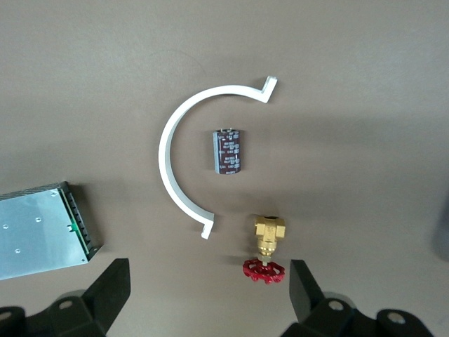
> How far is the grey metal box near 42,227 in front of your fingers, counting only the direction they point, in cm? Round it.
approximately 15 centimetres
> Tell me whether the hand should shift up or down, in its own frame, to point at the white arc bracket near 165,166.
up
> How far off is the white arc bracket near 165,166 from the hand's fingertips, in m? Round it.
approximately 0.17 metres
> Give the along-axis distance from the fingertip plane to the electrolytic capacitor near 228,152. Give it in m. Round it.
approximately 0.13 metres
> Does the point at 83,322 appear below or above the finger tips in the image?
below
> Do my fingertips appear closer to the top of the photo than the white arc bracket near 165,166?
nope
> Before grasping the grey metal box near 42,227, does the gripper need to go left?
yep
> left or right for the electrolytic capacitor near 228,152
right
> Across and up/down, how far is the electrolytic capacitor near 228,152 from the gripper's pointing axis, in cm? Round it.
right: 1 centimetre, up: 7 centimetres
